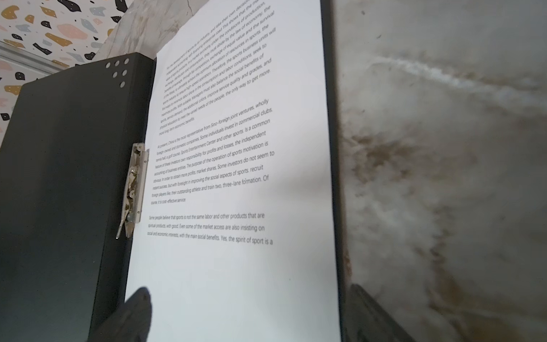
The direct distance between the surface at (337, 187) and the surface at (531, 304) works out to 6.2 cm.
In the depth comparison of the surface at (493, 153) and the surface at (337, 187), the closer one is the surface at (493, 153).
The estimated depth of the surface at (386, 317) from the camera is 8.1 cm.
The front-to-back separation from the surface at (78, 251) back to the surface at (21, 112) is 8.4 cm.
The vector from the surface at (493, 153) to the surface at (522, 225) has a length of 2.1 cm.
The vector from the surface at (386, 317) to the surface at (78, 251) has a length of 27.6 cm.
